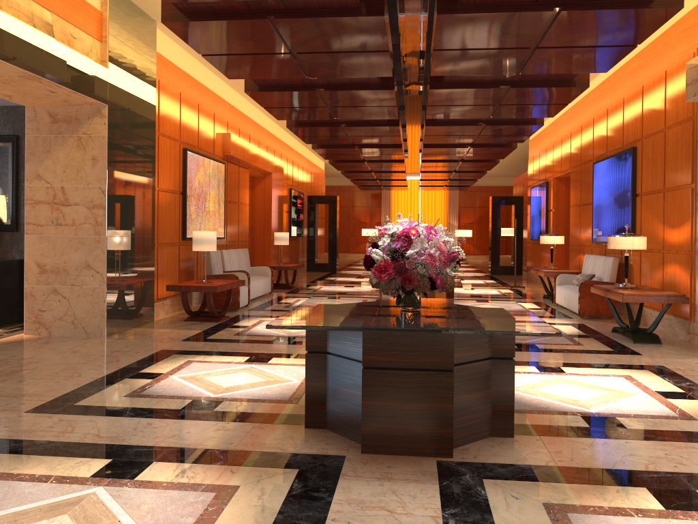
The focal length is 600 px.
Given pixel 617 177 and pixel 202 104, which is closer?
pixel 617 177

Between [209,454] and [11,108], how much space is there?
275 inches

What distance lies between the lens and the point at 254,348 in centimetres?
657

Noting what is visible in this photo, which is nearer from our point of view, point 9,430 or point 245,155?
point 9,430

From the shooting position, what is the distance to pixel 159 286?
8749 millimetres

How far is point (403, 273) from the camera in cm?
386

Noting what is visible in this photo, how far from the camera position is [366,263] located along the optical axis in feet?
13.4

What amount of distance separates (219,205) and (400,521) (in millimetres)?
9179

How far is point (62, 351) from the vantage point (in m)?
6.31

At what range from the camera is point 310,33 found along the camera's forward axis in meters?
6.12

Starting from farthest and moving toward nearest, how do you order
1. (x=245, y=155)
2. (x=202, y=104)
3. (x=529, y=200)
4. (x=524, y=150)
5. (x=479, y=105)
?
(x=524, y=150), (x=529, y=200), (x=245, y=155), (x=202, y=104), (x=479, y=105)

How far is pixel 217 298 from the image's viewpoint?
9536mm

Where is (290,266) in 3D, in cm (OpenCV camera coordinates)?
(-127, 62, 1311)

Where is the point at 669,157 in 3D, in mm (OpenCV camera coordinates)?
(4120, -1025, 7759)

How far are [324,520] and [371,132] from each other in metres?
10.0

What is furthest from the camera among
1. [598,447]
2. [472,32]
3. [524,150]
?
[524,150]

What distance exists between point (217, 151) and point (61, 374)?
21.7ft

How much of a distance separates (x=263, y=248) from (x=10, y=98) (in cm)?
852

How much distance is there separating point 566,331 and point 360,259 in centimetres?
2174

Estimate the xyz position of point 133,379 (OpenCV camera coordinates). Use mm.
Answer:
(-1836, 1201, 5141)

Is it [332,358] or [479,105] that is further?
[479,105]

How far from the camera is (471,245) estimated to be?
30595 mm

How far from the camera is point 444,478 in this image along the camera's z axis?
3.11m
